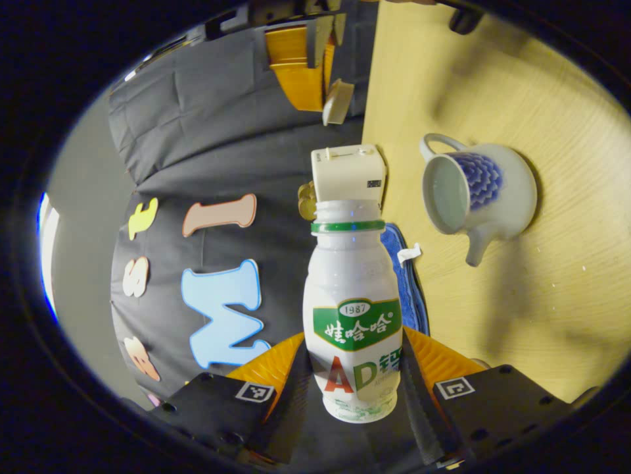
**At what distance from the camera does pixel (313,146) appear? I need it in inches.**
21.4in or so.

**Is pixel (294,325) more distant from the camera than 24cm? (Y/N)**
Y.

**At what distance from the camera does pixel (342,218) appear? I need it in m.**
Approximately 0.096m.

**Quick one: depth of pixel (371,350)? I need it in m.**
The camera is 0.090m from pixel (371,350).

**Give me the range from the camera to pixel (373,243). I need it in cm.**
Looks like 9.8cm.

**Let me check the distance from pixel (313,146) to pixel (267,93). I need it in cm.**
They're about 25.9cm apart.

